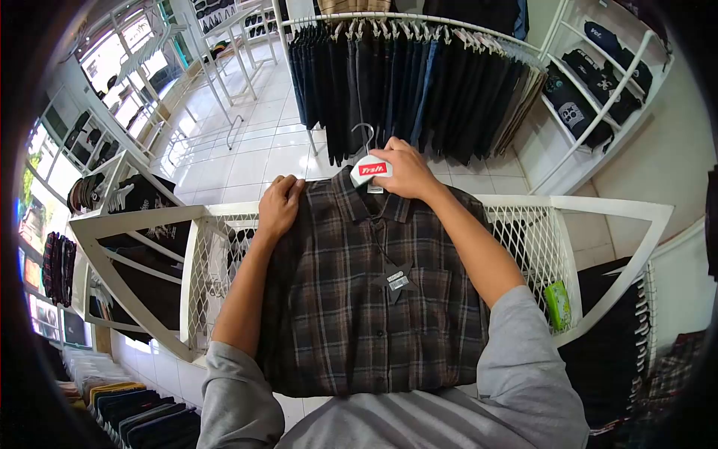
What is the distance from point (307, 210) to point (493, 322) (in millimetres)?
385

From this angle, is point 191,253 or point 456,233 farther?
point 191,253

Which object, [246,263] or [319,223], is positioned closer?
[246,263]

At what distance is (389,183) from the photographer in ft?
1.357

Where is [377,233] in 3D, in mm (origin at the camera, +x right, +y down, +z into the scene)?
(9, 20, 447)

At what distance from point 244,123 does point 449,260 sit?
2.426m

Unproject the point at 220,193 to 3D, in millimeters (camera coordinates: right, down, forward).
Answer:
(-1334, -262, 1705)

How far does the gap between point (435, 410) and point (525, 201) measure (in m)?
0.514

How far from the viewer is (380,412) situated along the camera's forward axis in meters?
0.252

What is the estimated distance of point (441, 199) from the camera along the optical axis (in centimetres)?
36.8

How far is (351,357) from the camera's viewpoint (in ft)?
1.158

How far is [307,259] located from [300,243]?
33mm

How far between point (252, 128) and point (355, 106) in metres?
1.395

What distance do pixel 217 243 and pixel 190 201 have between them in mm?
1810

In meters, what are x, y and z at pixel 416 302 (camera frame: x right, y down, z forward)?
(0.081, 0.146, 0.401)

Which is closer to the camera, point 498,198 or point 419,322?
point 419,322

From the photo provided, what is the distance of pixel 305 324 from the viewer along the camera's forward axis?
14.62 inches

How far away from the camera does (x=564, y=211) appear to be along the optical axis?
471 millimetres

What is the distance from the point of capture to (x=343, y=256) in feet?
1.419

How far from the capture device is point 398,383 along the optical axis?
13.30 inches

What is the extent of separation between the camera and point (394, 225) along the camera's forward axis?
1.495 ft
